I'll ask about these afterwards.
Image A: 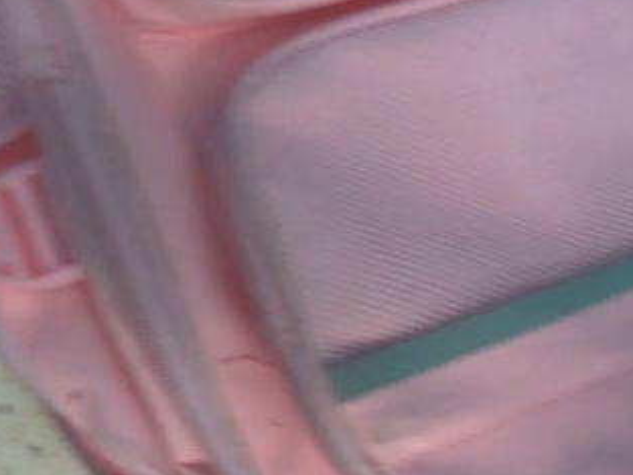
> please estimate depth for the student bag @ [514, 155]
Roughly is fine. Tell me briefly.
I'd say 222 millimetres.
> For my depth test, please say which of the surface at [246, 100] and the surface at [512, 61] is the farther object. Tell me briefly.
The surface at [512, 61], it's more distant.
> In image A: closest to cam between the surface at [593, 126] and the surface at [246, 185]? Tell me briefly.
The surface at [246, 185], it seems.
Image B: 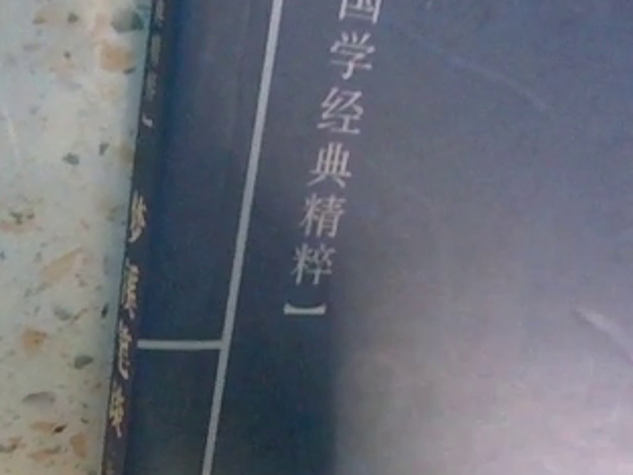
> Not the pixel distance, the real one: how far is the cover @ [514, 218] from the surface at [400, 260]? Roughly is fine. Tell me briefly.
Close to 13 millimetres.
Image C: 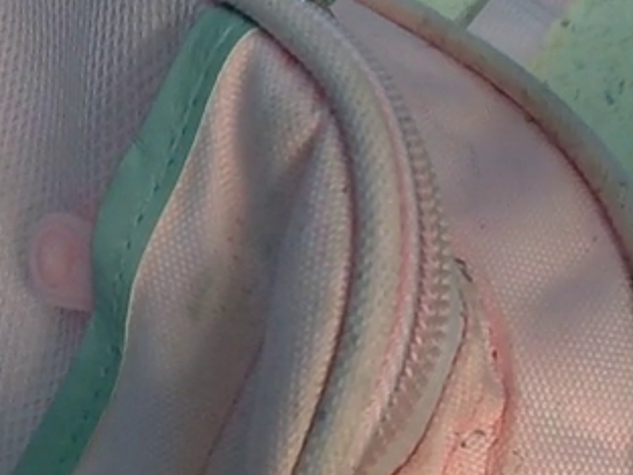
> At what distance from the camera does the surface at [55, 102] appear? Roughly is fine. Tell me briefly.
The camera is 124 millimetres from the surface at [55, 102].
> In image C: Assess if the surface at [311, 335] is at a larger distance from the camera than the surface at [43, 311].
No.
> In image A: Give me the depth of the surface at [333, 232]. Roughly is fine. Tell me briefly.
196 millimetres from the camera.
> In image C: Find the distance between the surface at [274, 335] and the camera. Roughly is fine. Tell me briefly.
Its depth is about 83 millimetres.
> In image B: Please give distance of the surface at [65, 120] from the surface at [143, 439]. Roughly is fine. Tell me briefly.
Around 34 millimetres, point to point.
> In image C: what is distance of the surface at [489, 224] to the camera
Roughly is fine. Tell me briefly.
About 108 millimetres.
